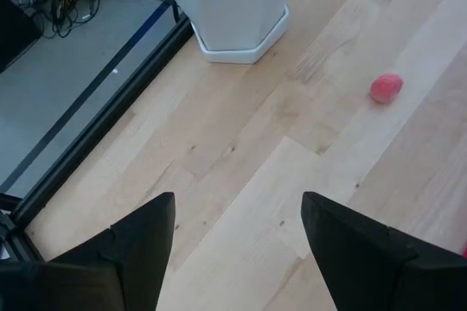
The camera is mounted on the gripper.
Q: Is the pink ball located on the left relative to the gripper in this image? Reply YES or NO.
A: NO
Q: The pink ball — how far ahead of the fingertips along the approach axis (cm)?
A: 20.0 cm
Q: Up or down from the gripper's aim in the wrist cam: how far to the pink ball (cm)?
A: 2.7 cm up
